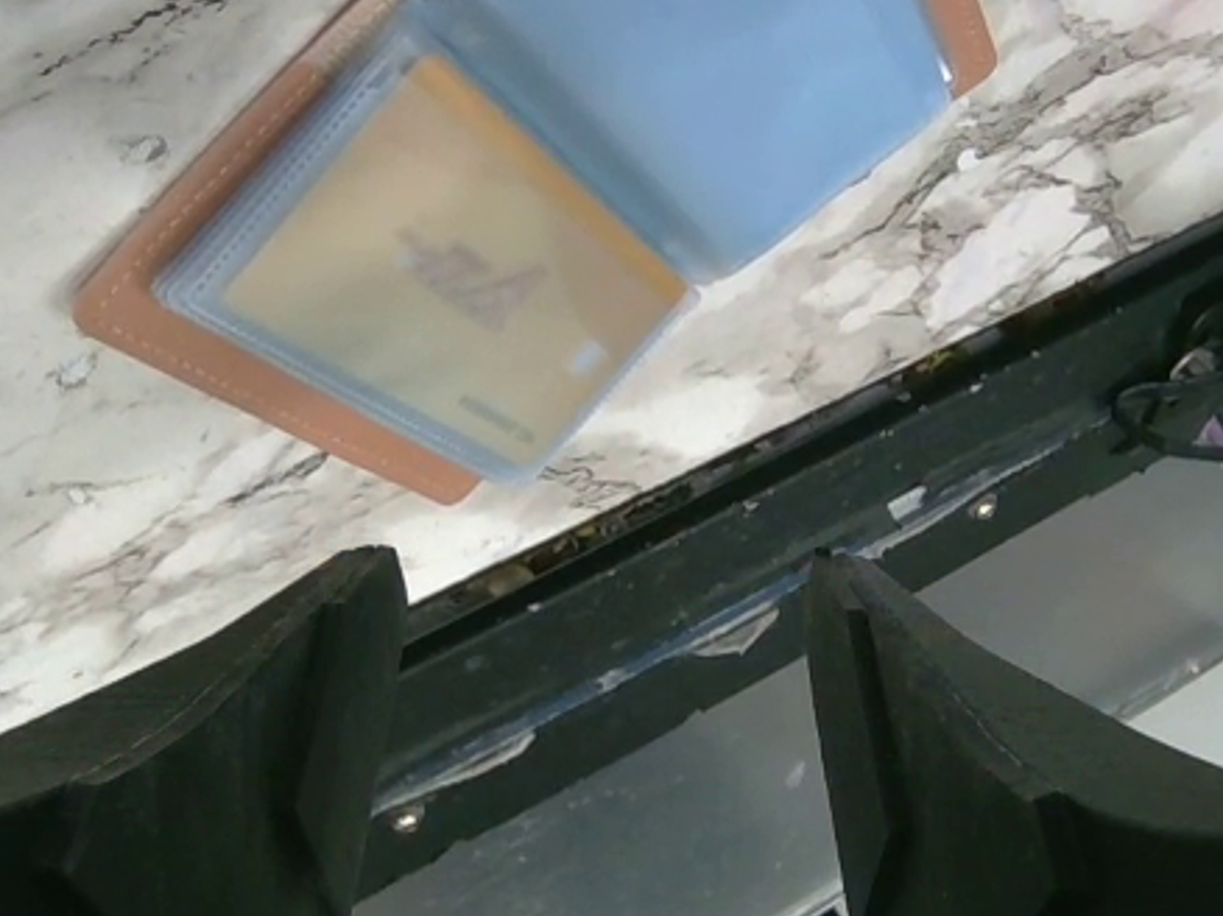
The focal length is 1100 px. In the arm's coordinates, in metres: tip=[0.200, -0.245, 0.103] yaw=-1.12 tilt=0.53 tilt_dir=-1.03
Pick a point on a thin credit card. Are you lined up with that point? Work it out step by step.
Thin credit card: pixel (439, 277)
Where the gripper would land: (391, 267)
Gap right in the image: about 0.007 m
Gap up in the image: about -0.006 m
Image right, in the arm's axes = (cos(yaw), sin(yaw)) = (cos(-1.12), sin(-1.12)) = (0.436, -0.900)
Image up, in the arm's axes = (-sin(yaw), cos(yaw)) = (0.900, 0.436)
Move = gap right * image right + gap up * image up = 0.007 * (0.436, -0.900) + (-0.006) * (0.900, 0.436) = (-0.002, -0.009) m
New position = tip + move = (0.200, -0.245) + (-0.002, -0.009) = (0.198, -0.254) m
Length of the move = sqrt((-0.002)^2 + (-0.009)^2) = 0.009 m
Lined up (within 0.02 m)? 0.009 < 0.02, so yes
